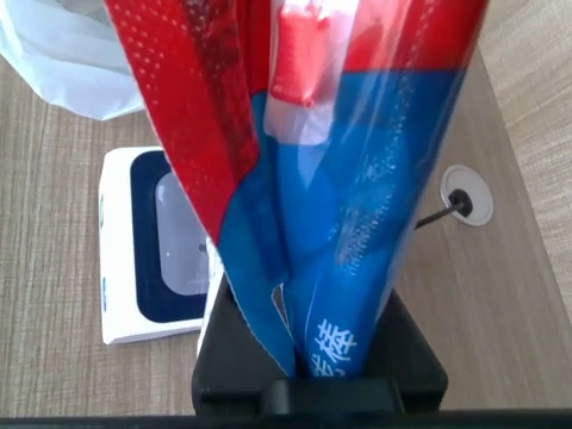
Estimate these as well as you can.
### How far away from the viewer does the spot at (x=564, y=18) sit?
Approx. 14.7 inches.

### Looking at this photo, would you say the spot at (x=44, y=293) is nearer to the camera than the spot at (x=147, y=262)?
No.

### Depth of the spot at (x=141, y=159) from the viewer?
Approx. 7.3 inches.

### I'd like the distance from the camera to the spot at (x=31, y=124).
Approx. 8.8 inches.

### Looking from the camera, how much further away is the spot at (x=478, y=257) than the spot at (x=94, y=227)?
Approx. 4.9 inches.

### Q: distance between the spot at (x=478, y=257) and the spot at (x=94, y=227)?
Approx. 11.9 inches.

